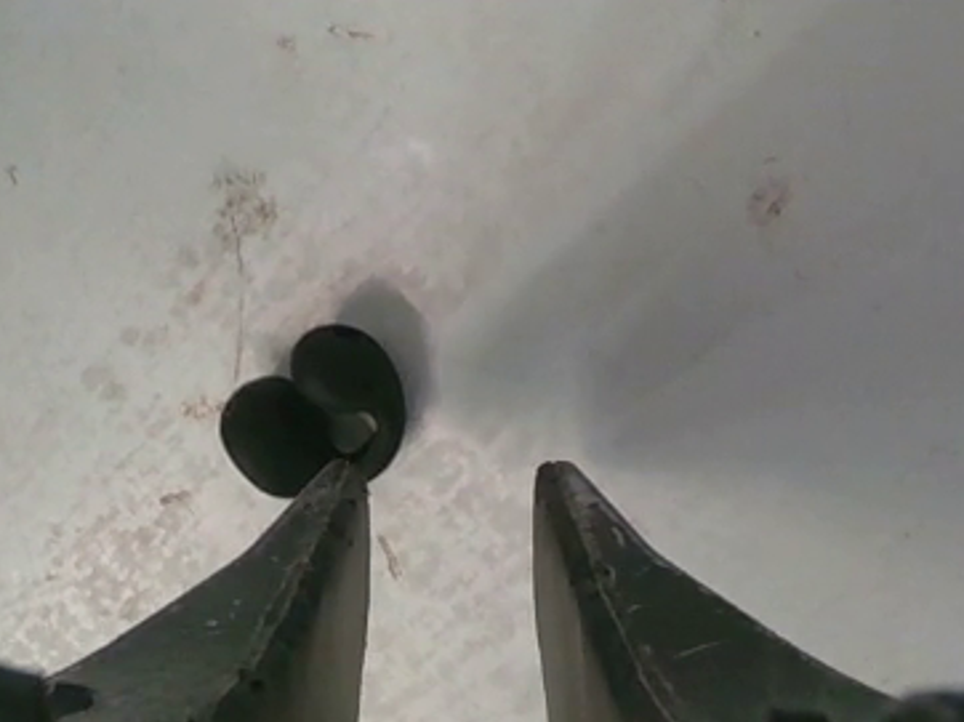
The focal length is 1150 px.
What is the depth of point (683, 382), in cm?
14.7
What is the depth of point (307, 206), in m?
0.157
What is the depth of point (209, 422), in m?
0.176
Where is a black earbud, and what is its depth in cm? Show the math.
Location: (312, 416)
Endpoints: (284, 376), (364, 475)
Size in pixels = √((364 − 284)² + (475 − 376)²) = 127 px
True size ≈ 1.8 cm
Depth = focal length × true size / size in pixels = 1150 × 1.8 / 127 = 16.3 cm
